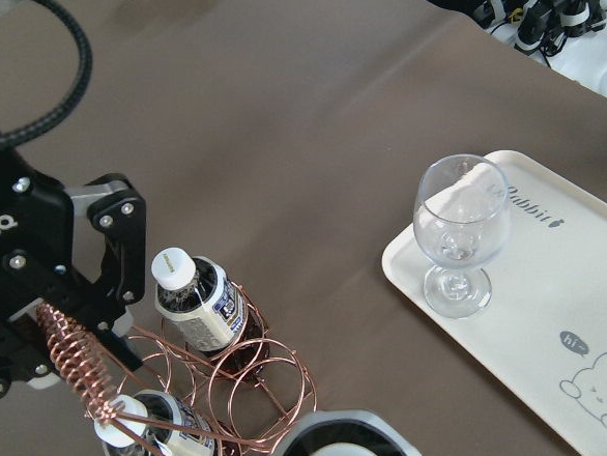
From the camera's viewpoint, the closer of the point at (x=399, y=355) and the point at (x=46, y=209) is the point at (x=46, y=209).
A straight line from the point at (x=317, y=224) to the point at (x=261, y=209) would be 8.3 centimetres long.
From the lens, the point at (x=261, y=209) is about 63.9 centimetres away.
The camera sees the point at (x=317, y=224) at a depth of 60.6 centimetres.
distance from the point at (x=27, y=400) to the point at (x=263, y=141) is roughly 45.4 centimetres
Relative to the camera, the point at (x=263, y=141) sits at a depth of 69.7 centimetres.
